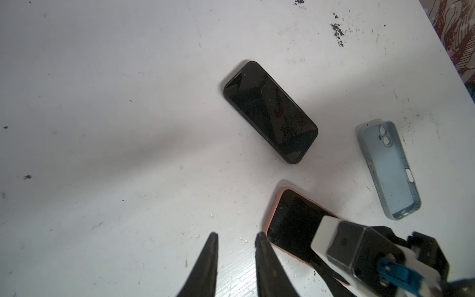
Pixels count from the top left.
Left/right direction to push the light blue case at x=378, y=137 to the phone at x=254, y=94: left.
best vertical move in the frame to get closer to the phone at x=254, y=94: up
